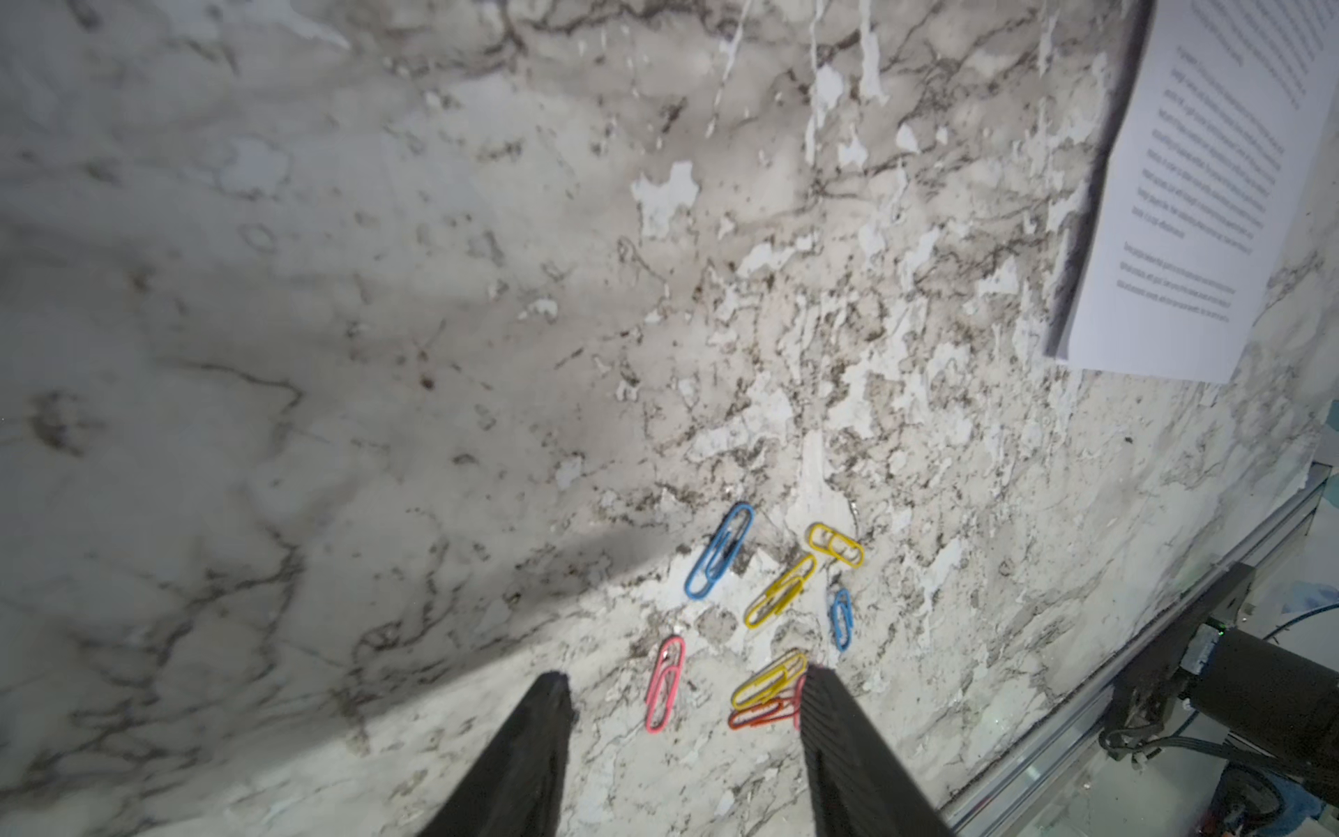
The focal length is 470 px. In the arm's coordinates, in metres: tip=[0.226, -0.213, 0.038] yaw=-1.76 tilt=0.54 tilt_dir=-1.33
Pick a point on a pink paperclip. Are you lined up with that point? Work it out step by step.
Pink paperclip: at (667, 669)
Spot straight below the gripper: (627, 620)
Offset right in the picture ≈ 0.010 m
Offset up in the picture ≈ -0.017 m
Picture right, in the arm's axes = (cos(yaw), sin(yaw)) = (cos(-1.76), sin(-1.76)) = (-0.188, -0.982)
Picture up, in the arm's axes = (-sin(yaw), cos(yaw)) = (0.982, -0.188)
Move = offset right * picture right + offset up * picture up = 0.010 * (-0.188, -0.982) + (-0.017) * (0.982, -0.188) = (-0.019, -0.007) m
Goal = tip + move = (0.226, -0.213) + (-0.019, -0.007) = (0.207, -0.220) m
Length of the move = sqrt((-0.019)^2 + (-0.007)^2) = 0.02025 m
Lined up (within 0.02 m)? 0.02025 >= 0.02, so no
